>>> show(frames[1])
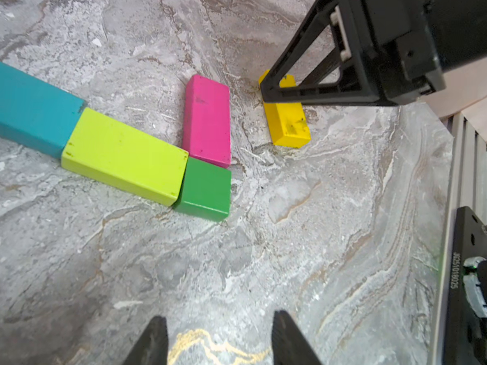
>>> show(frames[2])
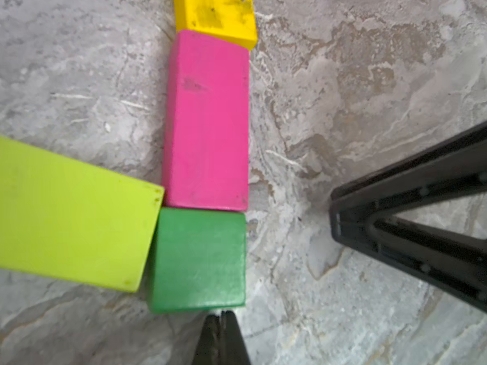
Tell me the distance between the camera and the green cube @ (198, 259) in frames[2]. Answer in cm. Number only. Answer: 8.5
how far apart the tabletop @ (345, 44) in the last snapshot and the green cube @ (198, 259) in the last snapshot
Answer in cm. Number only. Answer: 13.5
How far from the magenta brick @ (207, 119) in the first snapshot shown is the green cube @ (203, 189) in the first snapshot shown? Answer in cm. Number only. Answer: 4.5
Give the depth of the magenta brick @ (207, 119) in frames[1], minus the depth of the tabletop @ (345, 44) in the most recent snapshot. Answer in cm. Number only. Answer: 2.6
